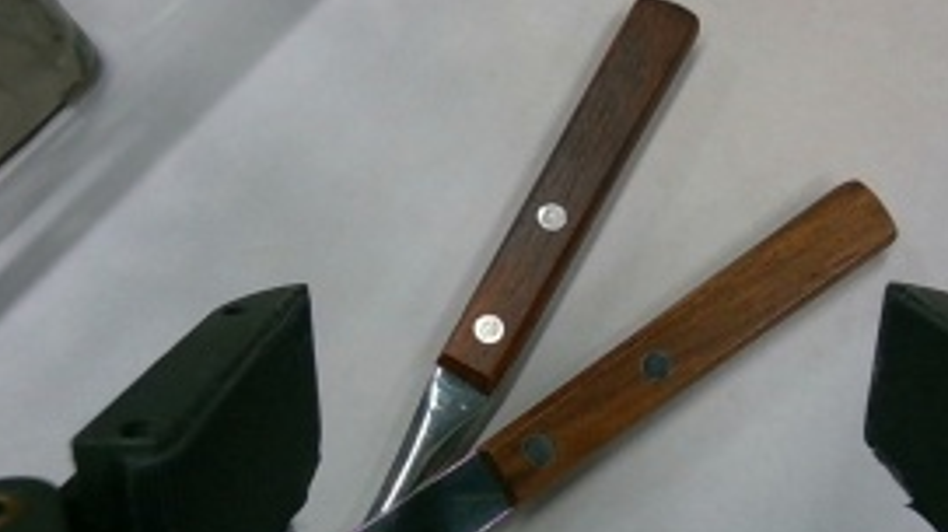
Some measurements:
- After spinning the image a full circle, would the brown wooden handle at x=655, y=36 lie right or left of centre?
= right
- Moving the brown wooden handle which way, right or left, would make it less off-centre in the picture?
= left
